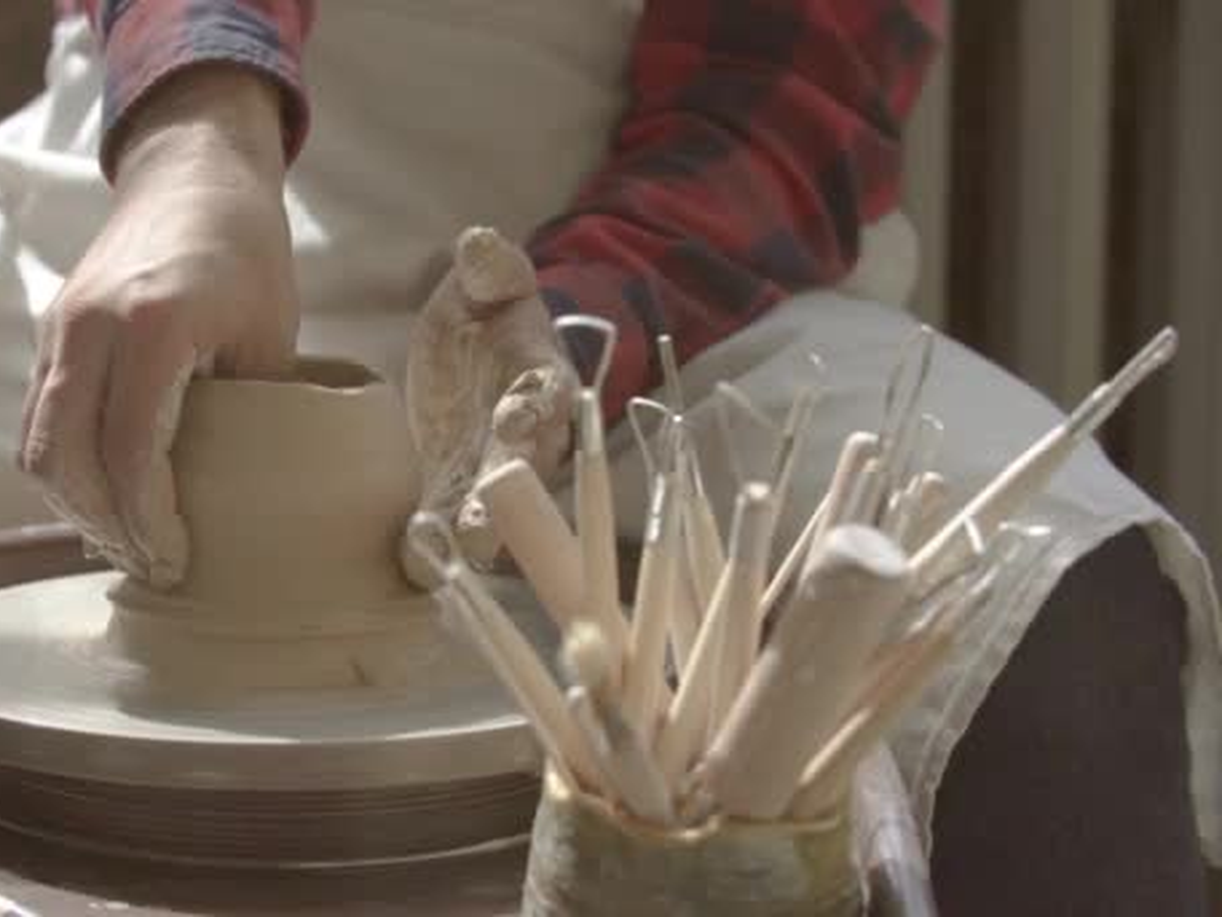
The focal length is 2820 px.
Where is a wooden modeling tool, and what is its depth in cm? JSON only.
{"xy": [596, 492], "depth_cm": 88.4}
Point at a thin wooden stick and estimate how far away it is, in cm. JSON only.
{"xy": [655, 601], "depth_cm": 87.4}
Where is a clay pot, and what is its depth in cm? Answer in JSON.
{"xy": [290, 540], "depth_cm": 114.6}
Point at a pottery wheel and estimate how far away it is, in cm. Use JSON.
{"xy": [215, 730], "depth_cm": 107.4}
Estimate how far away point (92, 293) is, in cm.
113.0
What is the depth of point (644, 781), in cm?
85.5
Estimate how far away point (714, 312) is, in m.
1.519
